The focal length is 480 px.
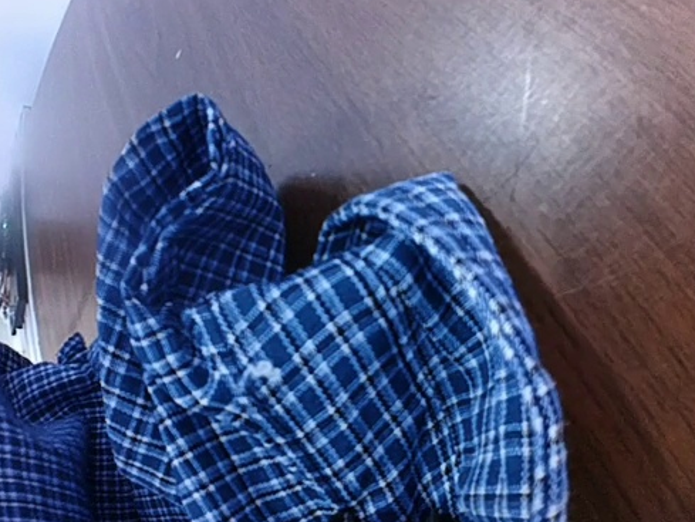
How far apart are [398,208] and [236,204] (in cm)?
3.9

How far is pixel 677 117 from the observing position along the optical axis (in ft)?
0.22

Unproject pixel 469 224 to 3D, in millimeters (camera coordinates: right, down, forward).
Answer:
(22, -7, 85)

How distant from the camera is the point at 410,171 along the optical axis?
0.10 m

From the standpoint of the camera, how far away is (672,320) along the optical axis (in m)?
0.07

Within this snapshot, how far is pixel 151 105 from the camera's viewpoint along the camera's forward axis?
20.2cm

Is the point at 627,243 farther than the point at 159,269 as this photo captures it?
No

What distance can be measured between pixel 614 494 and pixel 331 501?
0.05m

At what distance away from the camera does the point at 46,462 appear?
0.11 metres

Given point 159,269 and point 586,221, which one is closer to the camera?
point 586,221

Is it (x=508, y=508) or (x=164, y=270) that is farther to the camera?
(x=164, y=270)

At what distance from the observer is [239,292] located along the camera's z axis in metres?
0.09

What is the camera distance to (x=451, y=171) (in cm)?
9.7

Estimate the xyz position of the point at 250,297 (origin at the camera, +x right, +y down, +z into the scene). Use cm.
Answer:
(-1.9, 0.7, 9.1)

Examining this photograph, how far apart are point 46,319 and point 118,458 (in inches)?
11.08

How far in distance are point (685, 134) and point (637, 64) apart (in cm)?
1.6

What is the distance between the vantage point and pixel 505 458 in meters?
0.07

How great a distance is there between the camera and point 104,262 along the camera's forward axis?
10.9cm

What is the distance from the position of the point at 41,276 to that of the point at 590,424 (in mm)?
400

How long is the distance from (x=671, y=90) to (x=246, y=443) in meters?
0.10

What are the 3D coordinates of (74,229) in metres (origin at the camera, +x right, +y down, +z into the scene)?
(-0.173, -0.021, 0.273)
